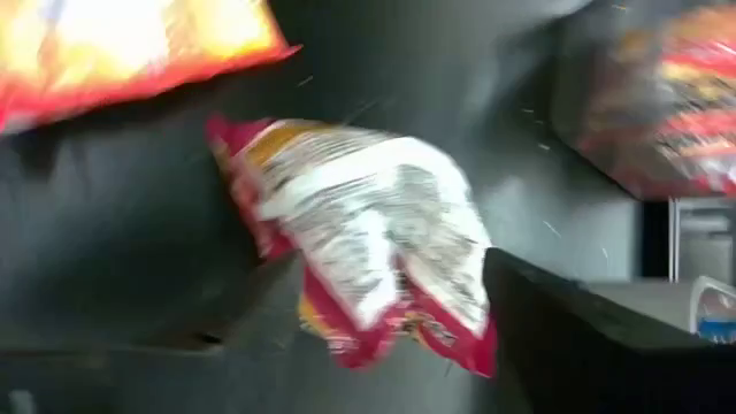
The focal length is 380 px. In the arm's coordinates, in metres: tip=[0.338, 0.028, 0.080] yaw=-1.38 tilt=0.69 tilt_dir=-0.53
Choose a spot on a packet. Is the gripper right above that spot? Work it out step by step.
Packet: pixel (351, 194)
Where the gripper would land: (367, 266)
Offset right in the picture ≈ -0.004 m
Offset up in the picture ≈ 0.024 m
Picture right, in the arm's axes = (cos(yaw), sin(yaw)) = (cos(-1.38), sin(-1.38)) = (0.190, -0.982)
Picture up, in the arm's axes = (-sin(yaw), cos(yaw)) = (0.982, 0.190)
Move = offset right · picture right + offset up · picture up = -0.004 · (0.190, -0.982) + 0.024 · (0.982, 0.190) = (0.023, 0.008) m
Target = tip + move = (0.338, 0.028) + (0.023, 0.008) = (0.361, 0.036) m
Length of the move = √(0.023² + 0.008²) = 0.024 m
Lined up (within 0.02 m)? 0.024 ≥ 0.02, so no
